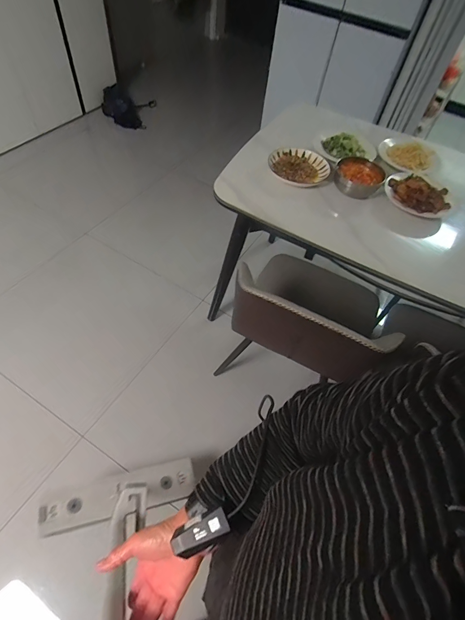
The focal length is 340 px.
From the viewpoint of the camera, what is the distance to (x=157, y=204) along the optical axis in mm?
2166

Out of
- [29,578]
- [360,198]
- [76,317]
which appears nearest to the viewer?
[360,198]

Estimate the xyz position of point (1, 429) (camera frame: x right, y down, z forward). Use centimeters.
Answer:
(-91.5, 47.3, 134.3)

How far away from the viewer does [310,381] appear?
139.9 cm

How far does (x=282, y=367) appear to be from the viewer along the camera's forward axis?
4.755ft

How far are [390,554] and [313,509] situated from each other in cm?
6.6

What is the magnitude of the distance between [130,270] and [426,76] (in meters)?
1.902

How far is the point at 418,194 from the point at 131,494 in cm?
110.3

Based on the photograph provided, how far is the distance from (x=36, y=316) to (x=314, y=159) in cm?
145.9

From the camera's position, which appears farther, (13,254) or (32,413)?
(13,254)

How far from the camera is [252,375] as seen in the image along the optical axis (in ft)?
5.017

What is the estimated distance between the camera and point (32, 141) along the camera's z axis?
7.774ft

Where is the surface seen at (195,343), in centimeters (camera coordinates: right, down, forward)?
(-17.8, 16.0, 163.0)

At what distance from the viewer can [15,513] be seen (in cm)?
123.5

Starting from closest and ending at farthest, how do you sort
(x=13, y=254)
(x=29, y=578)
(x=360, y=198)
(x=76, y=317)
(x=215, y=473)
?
(x=215, y=473) < (x=360, y=198) < (x=29, y=578) < (x=76, y=317) < (x=13, y=254)

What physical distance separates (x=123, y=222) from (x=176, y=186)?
406 millimetres

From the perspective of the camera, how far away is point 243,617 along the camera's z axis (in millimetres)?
254

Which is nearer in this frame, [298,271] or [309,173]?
[309,173]

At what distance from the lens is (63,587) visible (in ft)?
3.990

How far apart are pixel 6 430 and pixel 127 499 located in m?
0.870

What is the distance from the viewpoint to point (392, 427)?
0.720 feet

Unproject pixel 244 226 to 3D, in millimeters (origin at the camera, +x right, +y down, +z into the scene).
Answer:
(44, -295, 1205)
